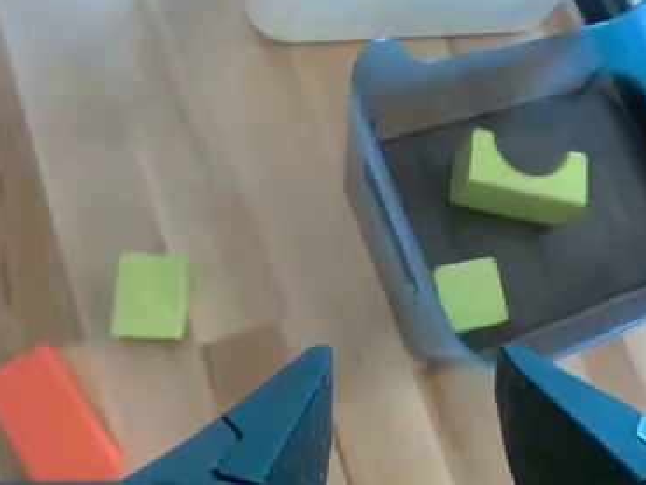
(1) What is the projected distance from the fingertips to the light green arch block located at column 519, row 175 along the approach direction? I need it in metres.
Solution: ~0.179 metres.
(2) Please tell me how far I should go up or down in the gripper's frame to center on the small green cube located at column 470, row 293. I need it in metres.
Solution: Down: 0.042 metres.
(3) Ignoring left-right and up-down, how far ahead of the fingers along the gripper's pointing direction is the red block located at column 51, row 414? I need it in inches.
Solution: ~3.7 inches.
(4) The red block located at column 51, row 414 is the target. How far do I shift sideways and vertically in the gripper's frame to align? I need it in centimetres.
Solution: Left: 13.6 centimetres / down: 7.6 centimetres.
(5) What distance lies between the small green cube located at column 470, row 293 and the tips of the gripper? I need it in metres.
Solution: ~0.151 metres.
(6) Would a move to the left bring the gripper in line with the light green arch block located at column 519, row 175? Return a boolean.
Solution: False
